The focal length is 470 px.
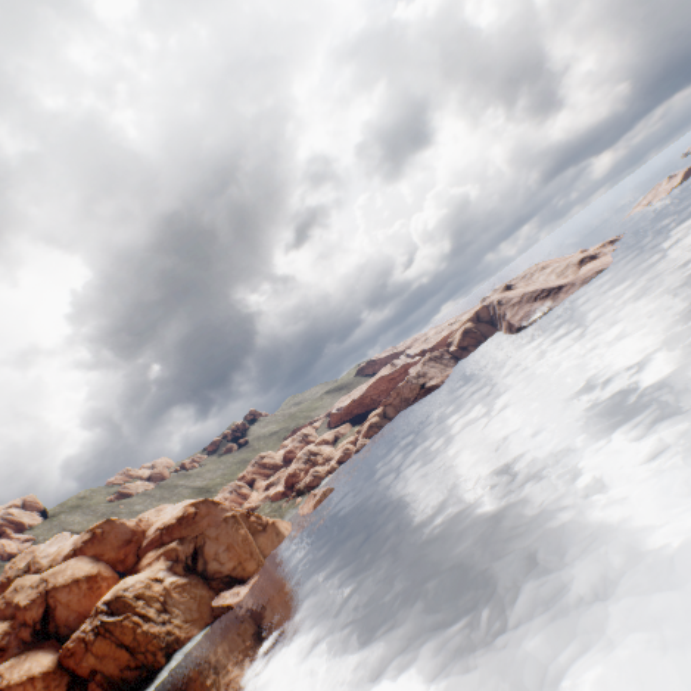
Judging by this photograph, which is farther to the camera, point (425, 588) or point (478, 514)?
point (478, 514)

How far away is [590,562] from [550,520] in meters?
8.01

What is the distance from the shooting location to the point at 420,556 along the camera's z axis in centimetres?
5270

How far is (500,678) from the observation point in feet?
98.9

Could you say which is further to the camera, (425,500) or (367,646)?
(425,500)

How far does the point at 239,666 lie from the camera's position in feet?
191

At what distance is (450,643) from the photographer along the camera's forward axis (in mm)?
36322

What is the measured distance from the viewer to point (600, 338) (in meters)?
80.0

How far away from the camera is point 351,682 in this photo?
39867 millimetres

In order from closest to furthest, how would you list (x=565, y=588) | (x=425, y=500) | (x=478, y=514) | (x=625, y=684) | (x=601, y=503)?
(x=625, y=684) < (x=565, y=588) < (x=601, y=503) < (x=478, y=514) < (x=425, y=500)

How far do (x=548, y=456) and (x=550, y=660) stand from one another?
1099 inches

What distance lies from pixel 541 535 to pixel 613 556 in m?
8.20

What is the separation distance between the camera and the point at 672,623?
26135 mm

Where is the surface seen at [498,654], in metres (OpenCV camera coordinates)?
(10.46, 21.50, 31.99)

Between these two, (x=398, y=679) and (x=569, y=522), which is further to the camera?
(x=569, y=522)

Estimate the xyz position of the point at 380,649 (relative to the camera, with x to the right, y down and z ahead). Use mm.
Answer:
(3081, 27743, 41544)

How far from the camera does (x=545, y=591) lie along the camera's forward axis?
114 ft

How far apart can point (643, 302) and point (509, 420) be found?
31377mm

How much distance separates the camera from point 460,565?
1795 inches

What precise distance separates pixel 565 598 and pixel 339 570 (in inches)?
1515

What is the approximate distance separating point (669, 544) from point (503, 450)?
3337 centimetres

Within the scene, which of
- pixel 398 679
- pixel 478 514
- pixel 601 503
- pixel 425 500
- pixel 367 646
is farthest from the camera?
pixel 425 500

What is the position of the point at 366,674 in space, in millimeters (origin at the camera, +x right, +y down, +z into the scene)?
(1678, 28785, 39651)
